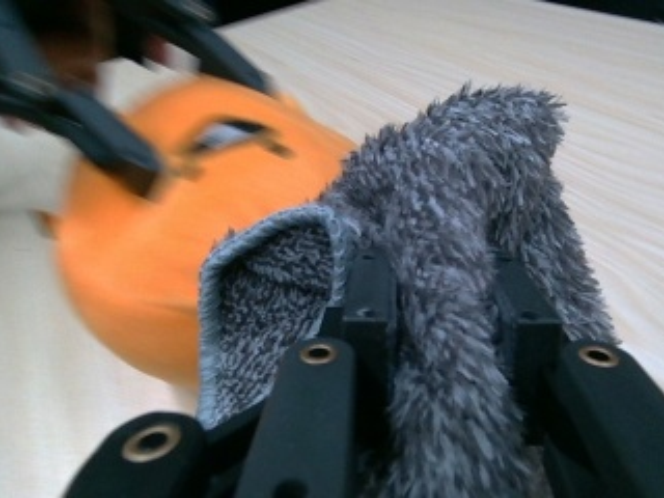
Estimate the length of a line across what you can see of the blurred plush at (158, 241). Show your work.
Actual size ≈ 9.4 cm
Edge pixels: (98, 335), (257, 92)
Size in the image = √((257 − 98)² + (335 − 92)²) = 290 px
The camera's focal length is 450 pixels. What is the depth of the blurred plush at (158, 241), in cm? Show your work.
Depth = focal length × actual size / size in the image = 450 × 9.4 / 290 = 14.6 cm
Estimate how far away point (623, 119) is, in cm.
32.4
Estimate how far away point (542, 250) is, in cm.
10.1
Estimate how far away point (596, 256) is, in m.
0.228
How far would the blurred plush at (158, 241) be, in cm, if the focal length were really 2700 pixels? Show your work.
Depth = focal length × actual size / size in the image = 2700 × 9.4 / 290 = 87.5 cm
